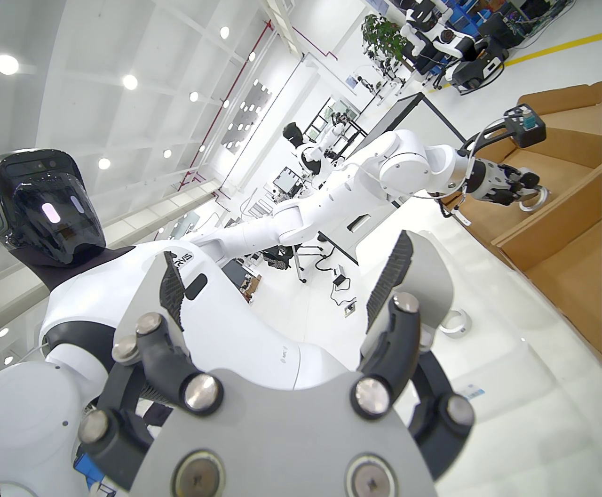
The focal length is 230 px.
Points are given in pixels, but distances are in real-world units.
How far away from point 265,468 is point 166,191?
6.694 m

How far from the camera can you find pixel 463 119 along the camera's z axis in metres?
2.415

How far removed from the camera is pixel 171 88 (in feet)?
13.181

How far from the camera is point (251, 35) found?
476.3 centimetres

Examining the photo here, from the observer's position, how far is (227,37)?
165.02 inches

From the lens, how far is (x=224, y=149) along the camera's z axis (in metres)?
5.991

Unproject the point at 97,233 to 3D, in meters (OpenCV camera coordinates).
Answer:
(-0.390, -0.013, 0.452)

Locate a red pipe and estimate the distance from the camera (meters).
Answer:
(257, 45), 5.047 meters

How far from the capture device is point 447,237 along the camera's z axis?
1.709ft

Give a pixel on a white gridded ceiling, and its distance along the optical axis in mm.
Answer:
(93,43), 2581 mm

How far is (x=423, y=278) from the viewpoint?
0.078m

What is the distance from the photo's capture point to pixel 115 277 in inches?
14.46

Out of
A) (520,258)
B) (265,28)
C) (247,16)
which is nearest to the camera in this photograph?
(520,258)

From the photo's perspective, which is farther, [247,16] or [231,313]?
[247,16]

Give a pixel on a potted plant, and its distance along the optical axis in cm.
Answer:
(382, 34), 324.7 cm

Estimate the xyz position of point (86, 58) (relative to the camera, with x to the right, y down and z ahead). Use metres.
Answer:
(-2.559, -2.294, 2.638)

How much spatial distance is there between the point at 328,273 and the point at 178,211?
446.5cm

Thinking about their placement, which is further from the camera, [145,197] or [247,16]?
[145,197]

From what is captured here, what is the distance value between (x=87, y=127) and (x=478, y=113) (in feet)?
16.808

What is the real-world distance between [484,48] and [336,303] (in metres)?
3.569
